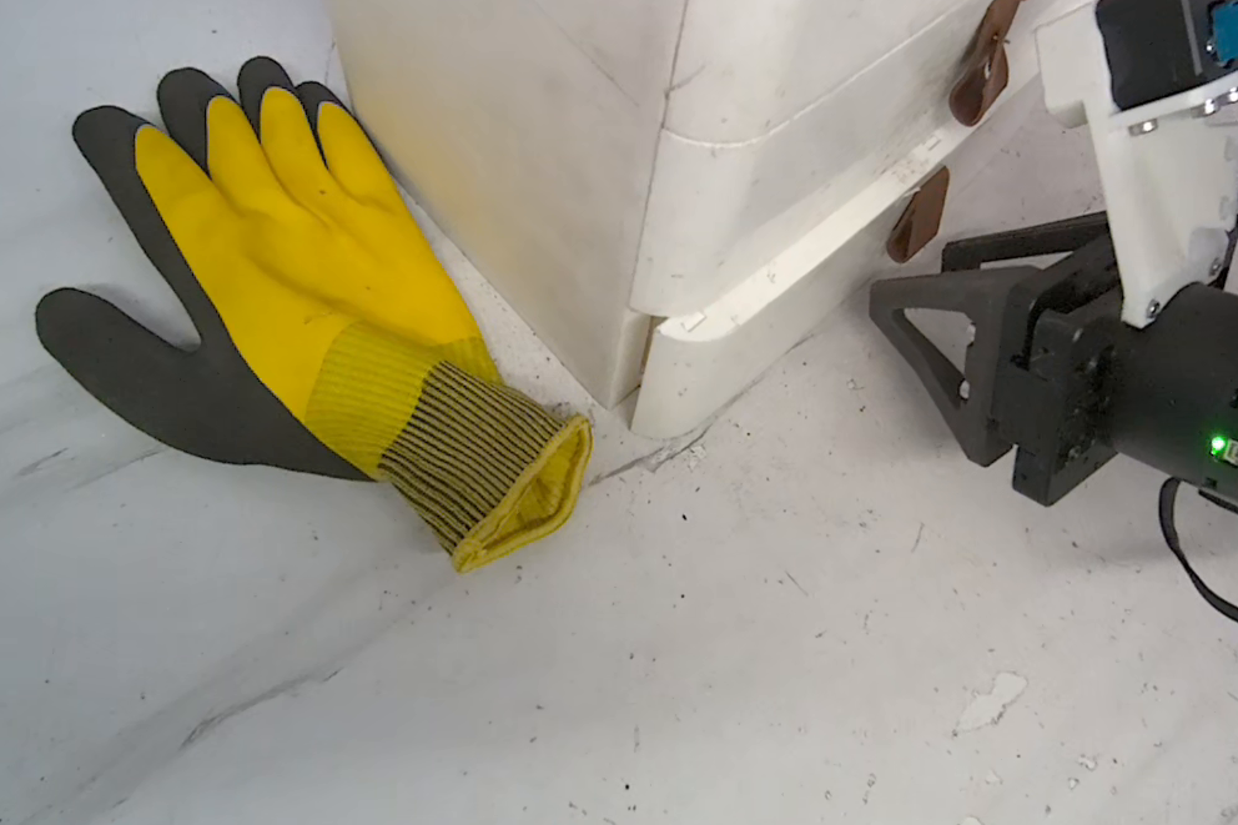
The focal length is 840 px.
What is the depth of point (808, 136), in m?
0.225
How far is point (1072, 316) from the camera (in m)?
0.268
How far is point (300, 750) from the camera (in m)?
0.275
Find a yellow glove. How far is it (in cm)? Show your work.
Location: (312, 263)
Endpoints: (171, 74), (532, 541)
Size in pixels = √((532 − 171)² + (541 − 74)²) = 590 px
Real size ≈ 23.4 cm
Distance from the camera = focal length × real size / size in pixels = 840 × 23.4 / 590 = 33.3 cm
